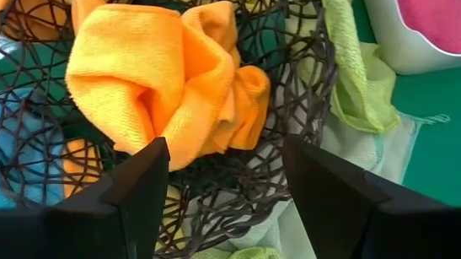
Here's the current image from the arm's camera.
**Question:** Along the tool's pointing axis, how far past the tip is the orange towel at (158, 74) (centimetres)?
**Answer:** 9.9 centimetres

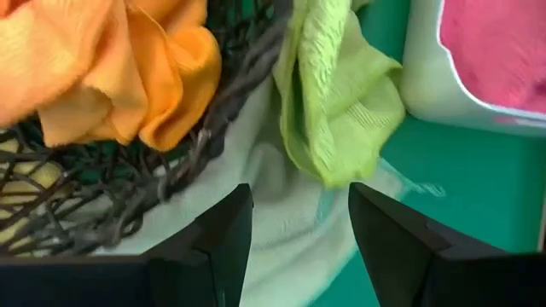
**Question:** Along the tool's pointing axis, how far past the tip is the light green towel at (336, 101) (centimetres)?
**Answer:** 7.4 centimetres

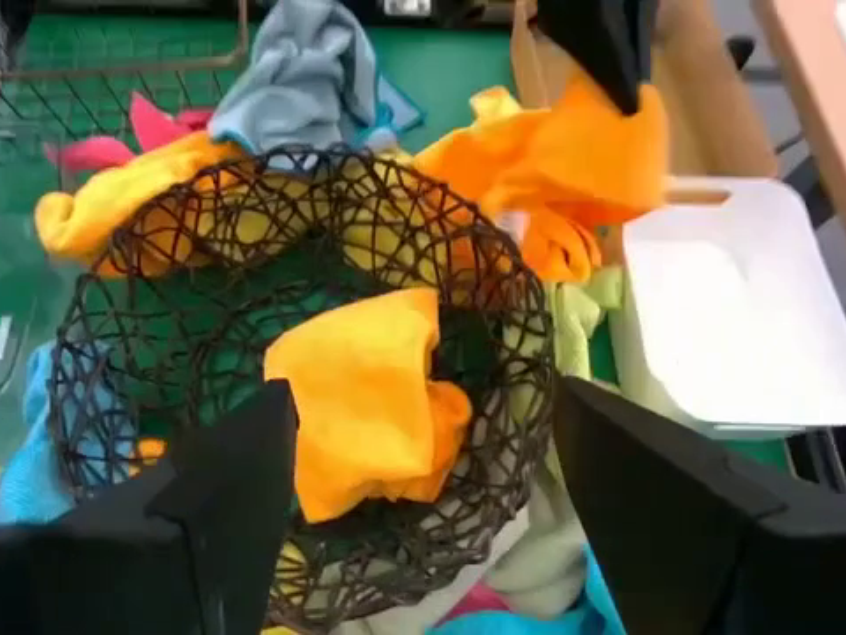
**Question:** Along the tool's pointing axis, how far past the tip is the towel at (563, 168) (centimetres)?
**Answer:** 25.7 centimetres

